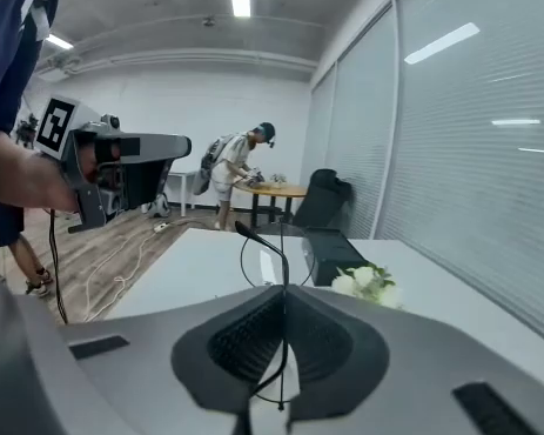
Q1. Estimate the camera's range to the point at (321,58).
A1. Its depth is about 2.065 meters.

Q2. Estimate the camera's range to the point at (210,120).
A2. Its depth is about 2.929 meters.

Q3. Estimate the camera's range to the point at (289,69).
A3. Its depth is about 2.629 meters.

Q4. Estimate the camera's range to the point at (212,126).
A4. Its depth is about 2.963 meters.

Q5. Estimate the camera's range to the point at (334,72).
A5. Its depth is about 1.681 meters.

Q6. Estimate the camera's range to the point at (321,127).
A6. Its depth is about 2.123 meters.

